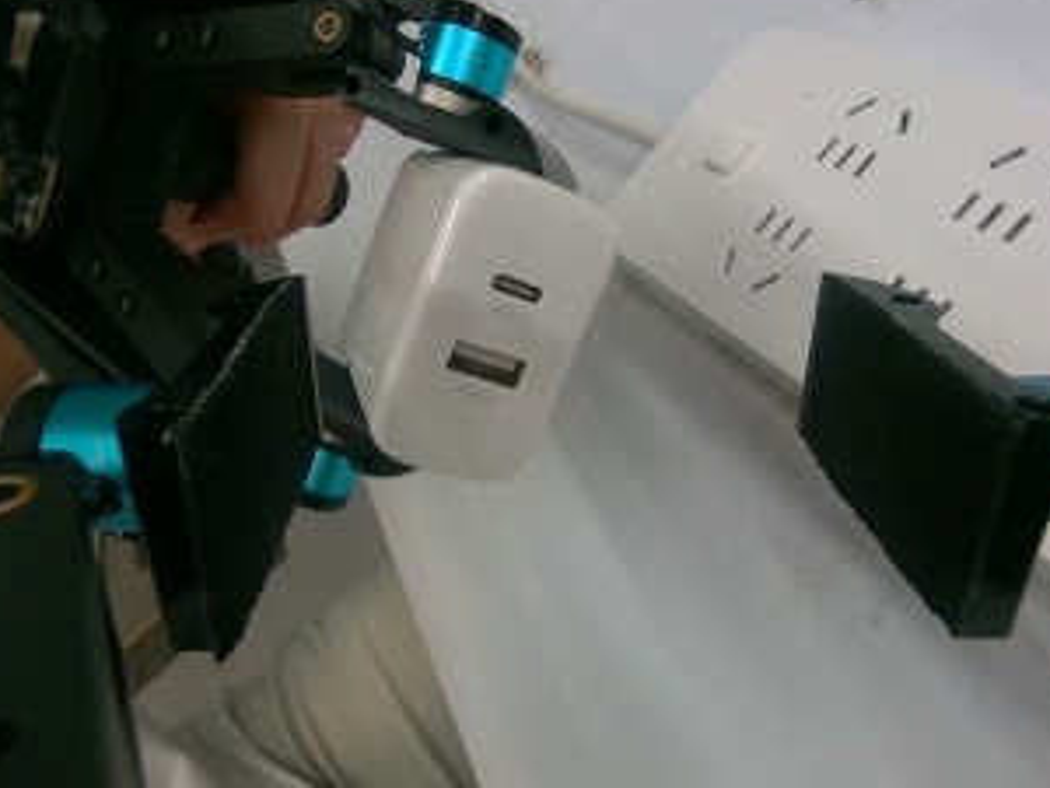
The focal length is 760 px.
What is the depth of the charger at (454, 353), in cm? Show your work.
Real size ≈ 4.8 cm
Edges: (414, 463), (521, 174)
Size in the image = √((521 - 414)² + (463 - 174)²) = 308 px
Distance = focal length × real size / size in the image = 760 × 4.8 / 308 = 11.8 cm
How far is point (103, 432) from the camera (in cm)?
7.9
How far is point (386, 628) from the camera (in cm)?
42.3
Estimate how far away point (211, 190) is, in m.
0.194
